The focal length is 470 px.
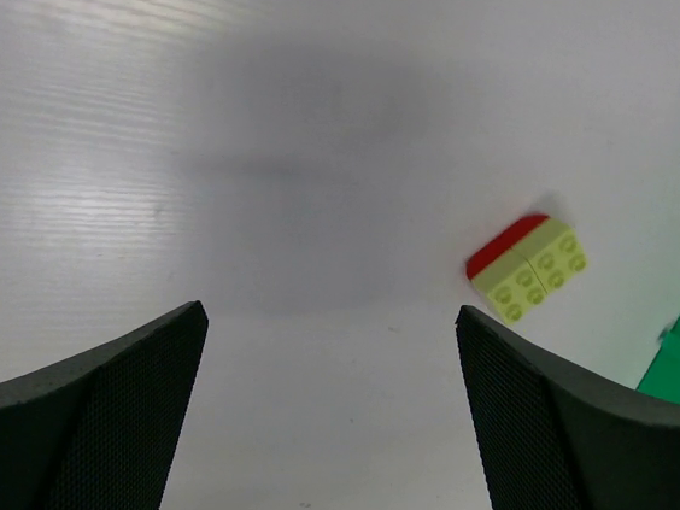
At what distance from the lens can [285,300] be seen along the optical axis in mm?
284

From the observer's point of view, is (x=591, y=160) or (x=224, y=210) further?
(x=591, y=160)

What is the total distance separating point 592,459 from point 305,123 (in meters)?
0.211

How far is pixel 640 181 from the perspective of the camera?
0.313 metres

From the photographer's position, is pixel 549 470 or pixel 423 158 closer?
pixel 549 470

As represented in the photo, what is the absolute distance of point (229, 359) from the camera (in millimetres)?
292

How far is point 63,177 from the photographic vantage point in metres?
0.229

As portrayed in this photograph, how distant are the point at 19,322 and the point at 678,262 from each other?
44.1cm

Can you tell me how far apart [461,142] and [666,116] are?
145mm

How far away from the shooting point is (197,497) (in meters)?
0.329

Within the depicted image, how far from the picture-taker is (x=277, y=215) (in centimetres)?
26.2

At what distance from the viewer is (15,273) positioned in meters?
0.241

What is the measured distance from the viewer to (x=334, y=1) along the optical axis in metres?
0.227

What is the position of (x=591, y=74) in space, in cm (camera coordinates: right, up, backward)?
(14.8, 10.7, -27.4)

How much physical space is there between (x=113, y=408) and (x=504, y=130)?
25.1 cm

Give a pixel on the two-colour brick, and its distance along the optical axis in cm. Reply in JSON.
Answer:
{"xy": [527, 269], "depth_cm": 27.2}

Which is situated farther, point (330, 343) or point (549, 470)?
point (330, 343)

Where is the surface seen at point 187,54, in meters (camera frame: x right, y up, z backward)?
(-0.071, 0.094, -0.221)
